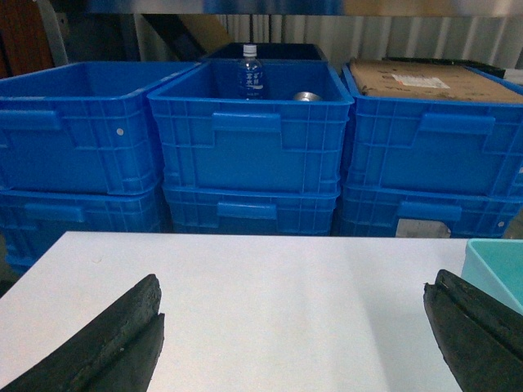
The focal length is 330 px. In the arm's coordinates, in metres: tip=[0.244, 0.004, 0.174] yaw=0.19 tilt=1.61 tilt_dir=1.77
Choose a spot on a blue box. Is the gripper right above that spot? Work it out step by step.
Blue box: at (279, 143)
Spot straight below the gripper: below the image
Offset right in the image ≈ 0.007 m
Offset up in the image ≈ 0.437 m
Image right, in the arm's axes = (cos(yaw), sin(yaw)) = (cos(0.19), sin(0.19)) = (0.982, 0.189)
Image up, in the arm's axes = (-sin(yaw), cos(yaw)) = (-0.189, 0.982)
Move = offset right × image right + offset up × image up = 0.007 × (0.982, 0.189) + 0.437 × (-0.189, 0.982) = (-0.076, 0.430) m
New position = tip + move = (0.244, 0.004) + (-0.076, 0.430) = (0.168, 0.434) m
Distance to move = √((-0.076)² + 0.430²) = 0.437 m
Lined up (within 0.02 m)? 0.437 ≥ 0.02, so no
